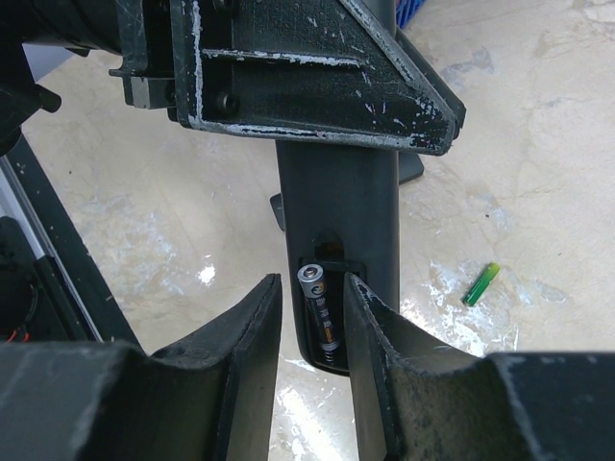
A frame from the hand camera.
Q1. Right or left: which way to slide the gripper toward the small green cylinder?
A1. right

Q2. how far to the thin dark-grey battery from the fingertips
In centimeters, please. Digits only.
A2. 1.2

Q3. If we only count the gripper's forward direction, how far is the small green cylinder from the fingertips (centimeters)? Digits only.
A3. 9.5

